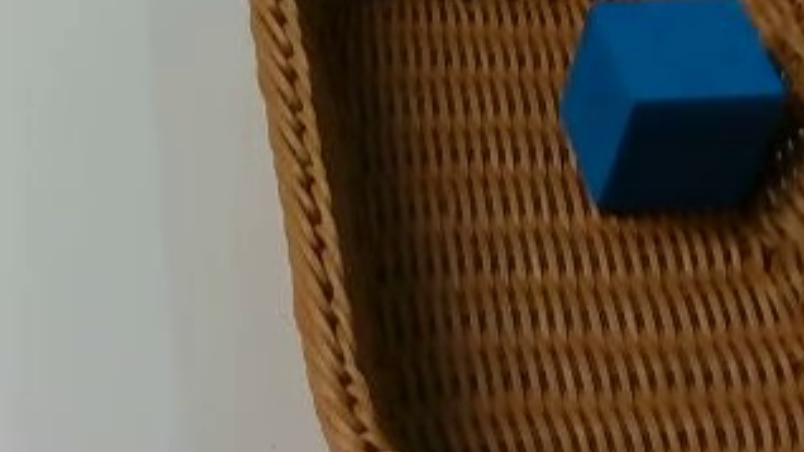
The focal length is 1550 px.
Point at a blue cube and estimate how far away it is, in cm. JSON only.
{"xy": [676, 94], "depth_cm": 48.8}
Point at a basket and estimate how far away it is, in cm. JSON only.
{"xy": [552, 380], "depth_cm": 47.8}
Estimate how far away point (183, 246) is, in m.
0.515
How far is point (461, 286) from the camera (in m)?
0.501
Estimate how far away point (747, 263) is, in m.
0.517
